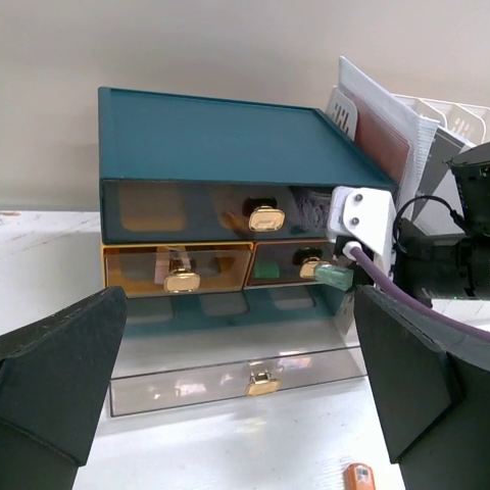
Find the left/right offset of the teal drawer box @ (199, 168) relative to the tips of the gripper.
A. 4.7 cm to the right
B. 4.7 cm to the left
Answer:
B. 4.7 cm to the left
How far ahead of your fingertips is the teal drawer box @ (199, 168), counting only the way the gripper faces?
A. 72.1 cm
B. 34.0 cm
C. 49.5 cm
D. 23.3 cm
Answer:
D. 23.3 cm
